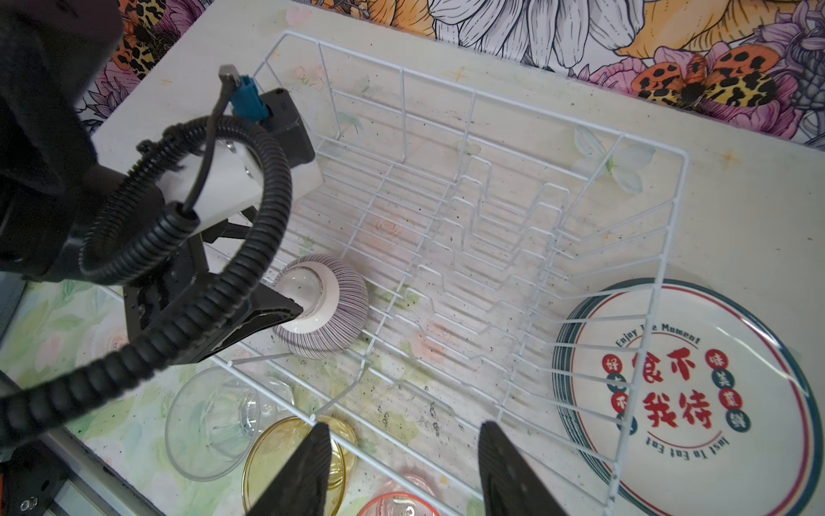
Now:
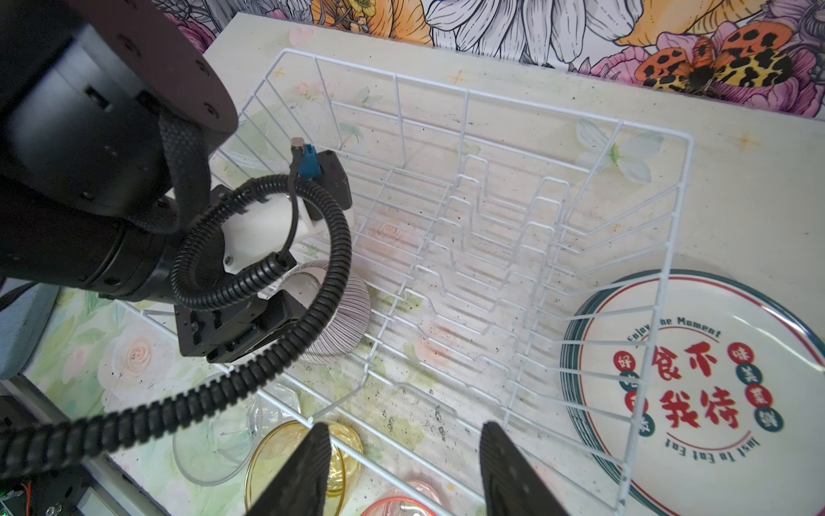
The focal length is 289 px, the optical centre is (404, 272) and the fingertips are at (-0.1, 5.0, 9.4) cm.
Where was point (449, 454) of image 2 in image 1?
[442, 449]
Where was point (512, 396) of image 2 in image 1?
[505, 395]
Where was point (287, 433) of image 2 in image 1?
[283, 428]
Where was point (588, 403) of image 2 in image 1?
[578, 403]
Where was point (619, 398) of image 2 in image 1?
[606, 399]
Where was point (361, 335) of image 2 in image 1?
[358, 331]
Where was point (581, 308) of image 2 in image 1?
[573, 312]
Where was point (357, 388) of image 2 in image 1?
[353, 384]
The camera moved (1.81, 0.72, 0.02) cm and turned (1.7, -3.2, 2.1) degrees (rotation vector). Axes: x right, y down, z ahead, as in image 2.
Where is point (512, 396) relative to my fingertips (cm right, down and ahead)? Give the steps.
Same point in image 1: (505, 395)
Lens distortion: small
With the camera's turn undone = (505, 395) rotated by (-1.7, 3.2, -2.1) degrees = (530, 404)
Parallax in x = 530 - 512 = 18 px
Pixels from centre = 530 - 404 = 126 px
Depth = (focal length × move right - pixels from centre × move ahead) / parallax = (289 × 1.81 - 126 × 0.02) / 18 = (523.09 - 2.52) / 18 = 520.57 / 18 = 28.9 cm
Right of the camera ≈ 10.8 cm
Down from the camera ≈ 11.6 cm
Offset = (right, down, depth) - fingertips = (10.8, 11.6, 28.9) - (-0.1, 5.0, 9.4) = (10.9, 6.6, 19.5) cm
Would the fingertips close on that exact spot? no
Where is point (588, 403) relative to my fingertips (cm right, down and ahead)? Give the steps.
Same point in image 1: (578, 403)
Lens distortion: small
With the camera's turn undone = (578, 403) rotated by (-1.7, 3.2, -2.1) degrees = (609, 411)
Parallax in x = 609 - 588 = 21 px
Pixels from centre = 609 - 404 = 205 px
Depth = (focal length × move right - pixels from centre × move ahead) / parallax = (289 × 1.81 - 205 × 0.02) / 21 = (523.09 - 4.1) / 21 = 518.99 / 21 = 24.7 cm
Right of the camera ≈ 15.8 cm
Down from the camera ≈ 10.4 cm
Offset = (right, down, depth) - fingertips = (15.8, 10.4, 24.7) - (-0.1, 5.0, 9.4) = (15.9, 5.4, 15.3) cm
Would the fingertips close on that exact spot? no
